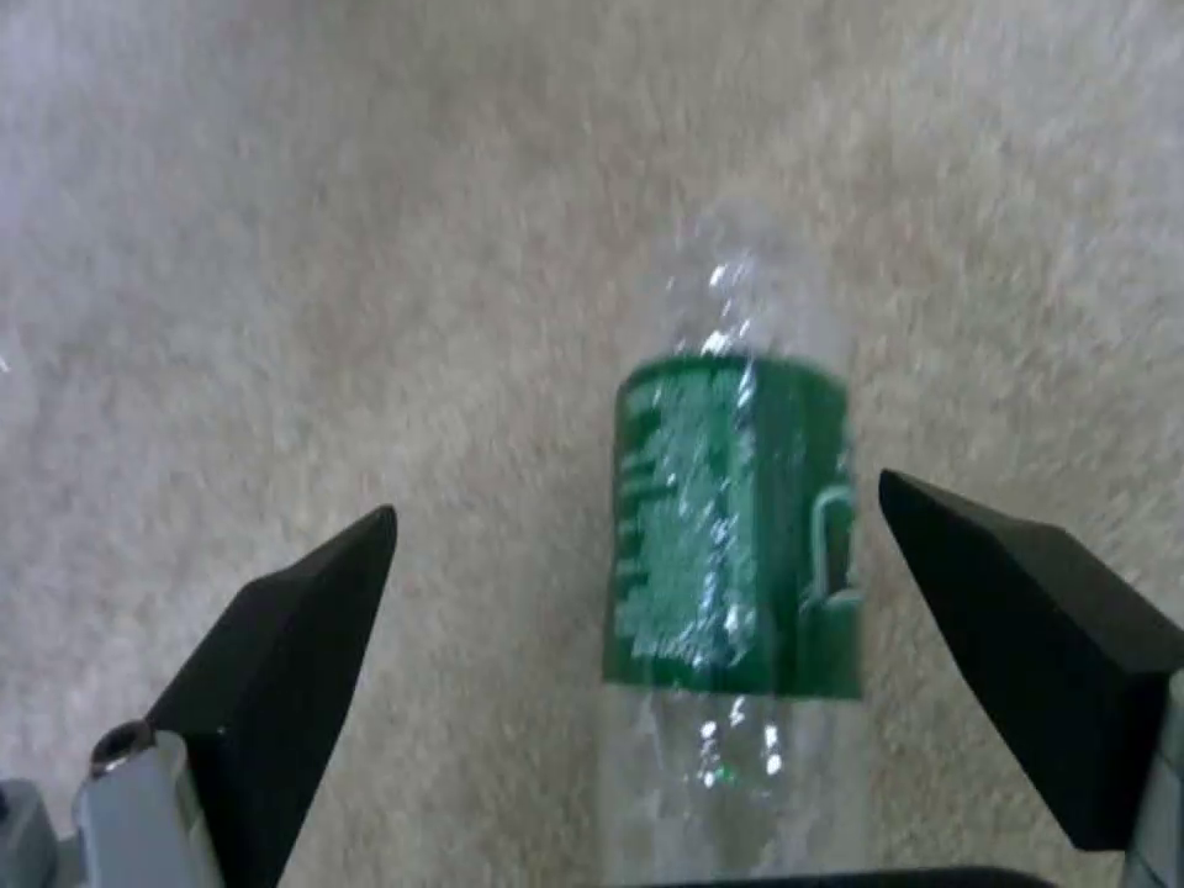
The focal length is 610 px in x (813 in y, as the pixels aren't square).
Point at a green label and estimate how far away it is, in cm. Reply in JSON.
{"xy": [734, 600], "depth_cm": 11.6}
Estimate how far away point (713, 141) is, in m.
0.21
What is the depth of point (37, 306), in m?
0.23
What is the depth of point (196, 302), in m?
0.22
